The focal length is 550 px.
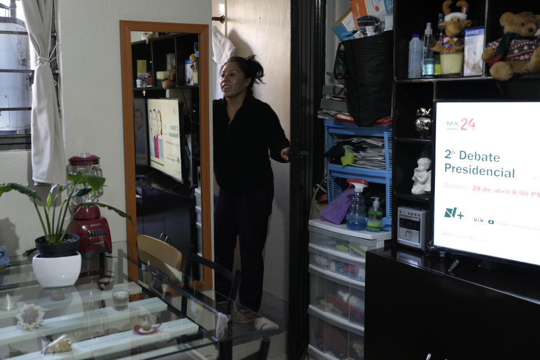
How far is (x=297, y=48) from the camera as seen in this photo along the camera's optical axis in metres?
2.97

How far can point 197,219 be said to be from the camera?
125 inches

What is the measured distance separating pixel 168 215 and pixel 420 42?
1.63 metres

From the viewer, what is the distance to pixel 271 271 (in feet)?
13.1

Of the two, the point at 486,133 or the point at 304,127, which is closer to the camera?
the point at 486,133

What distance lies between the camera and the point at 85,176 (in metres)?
2.27

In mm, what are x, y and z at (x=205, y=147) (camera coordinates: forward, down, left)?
(3100, -183, 364)

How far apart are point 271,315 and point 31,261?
69.4 inches

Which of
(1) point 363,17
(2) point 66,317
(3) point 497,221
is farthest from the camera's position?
(1) point 363,17

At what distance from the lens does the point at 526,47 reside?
2129mm

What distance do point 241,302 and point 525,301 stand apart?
1951mm

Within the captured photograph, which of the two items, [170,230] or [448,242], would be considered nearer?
[448,242]

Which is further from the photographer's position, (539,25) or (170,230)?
(170,230)

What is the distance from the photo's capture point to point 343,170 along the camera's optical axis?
9.91 feet

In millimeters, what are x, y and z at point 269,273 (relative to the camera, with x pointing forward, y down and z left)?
(4043, 691, 6)

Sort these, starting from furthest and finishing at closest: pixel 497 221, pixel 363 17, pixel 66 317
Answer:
pixel 363 17, pixel 497 221, pixel 66 317

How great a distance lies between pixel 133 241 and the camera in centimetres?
293

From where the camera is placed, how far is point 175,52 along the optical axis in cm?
297

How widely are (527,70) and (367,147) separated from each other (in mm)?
1029

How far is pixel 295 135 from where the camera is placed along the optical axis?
304 cm

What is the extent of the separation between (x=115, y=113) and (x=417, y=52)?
153 centimetres

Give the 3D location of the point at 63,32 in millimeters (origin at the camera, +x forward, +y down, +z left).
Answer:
(2660, -714, 1004)

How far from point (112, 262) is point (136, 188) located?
1.90 feet
